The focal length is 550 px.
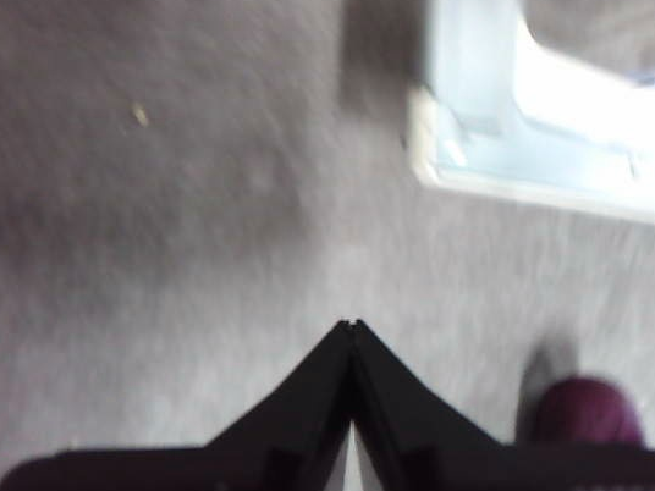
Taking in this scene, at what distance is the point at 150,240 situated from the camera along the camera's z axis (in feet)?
0.486

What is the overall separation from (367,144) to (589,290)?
0.135 m

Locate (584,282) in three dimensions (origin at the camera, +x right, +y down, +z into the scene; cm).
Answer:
(11.5, 1.7, 24.5)

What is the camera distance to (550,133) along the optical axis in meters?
0.150

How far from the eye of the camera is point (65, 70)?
0.135 m

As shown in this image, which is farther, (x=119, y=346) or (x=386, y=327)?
(x=386, y=327)

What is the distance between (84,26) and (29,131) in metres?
0.029

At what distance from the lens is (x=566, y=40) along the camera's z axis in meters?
0.230

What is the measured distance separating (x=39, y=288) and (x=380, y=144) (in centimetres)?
10.8

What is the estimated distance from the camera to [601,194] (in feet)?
0.530

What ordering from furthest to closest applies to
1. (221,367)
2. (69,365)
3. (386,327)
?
(386,327) > (221,367) > (69,365)

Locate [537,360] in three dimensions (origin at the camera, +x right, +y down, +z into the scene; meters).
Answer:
(0.088, 0.048, 0.231)

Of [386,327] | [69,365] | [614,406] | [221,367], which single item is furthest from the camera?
[614,406]

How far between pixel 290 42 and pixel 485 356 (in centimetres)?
13.6

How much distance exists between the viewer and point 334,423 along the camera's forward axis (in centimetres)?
9.8

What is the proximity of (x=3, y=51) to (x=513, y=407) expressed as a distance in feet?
0.685

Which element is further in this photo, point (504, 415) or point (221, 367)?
point (504, 415)

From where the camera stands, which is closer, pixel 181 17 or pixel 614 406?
pixel 181 17

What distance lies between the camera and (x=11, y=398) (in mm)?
134

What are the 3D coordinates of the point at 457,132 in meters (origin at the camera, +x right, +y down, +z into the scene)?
(0.031, -0.027, 0.132)

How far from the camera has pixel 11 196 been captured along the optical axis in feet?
0.432

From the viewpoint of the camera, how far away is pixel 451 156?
0.131 metres
